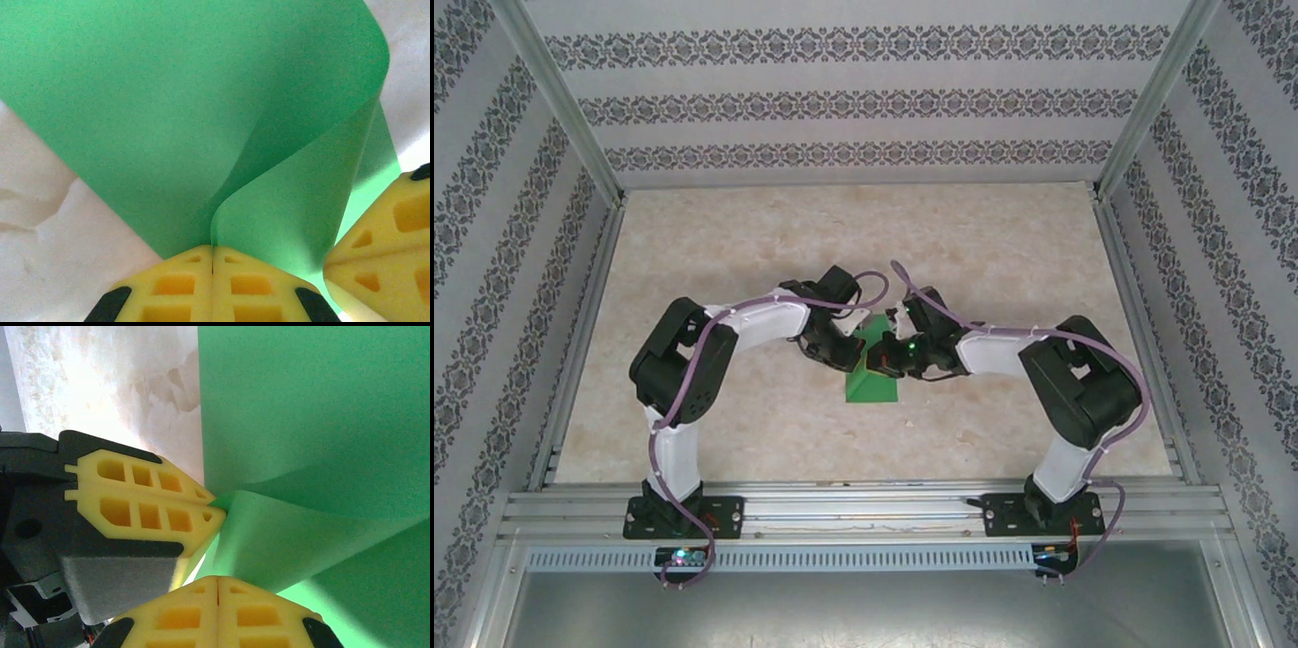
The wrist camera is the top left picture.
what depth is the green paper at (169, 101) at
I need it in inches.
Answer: 2.9 inches
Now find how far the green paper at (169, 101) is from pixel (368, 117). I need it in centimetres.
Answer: 7.4 centimetres
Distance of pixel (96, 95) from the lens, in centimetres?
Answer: 6.9 centimetres
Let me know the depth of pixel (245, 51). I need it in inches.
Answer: 3.1 inches
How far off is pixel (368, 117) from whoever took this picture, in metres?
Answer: 0.098 metres
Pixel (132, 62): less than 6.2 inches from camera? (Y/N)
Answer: Y
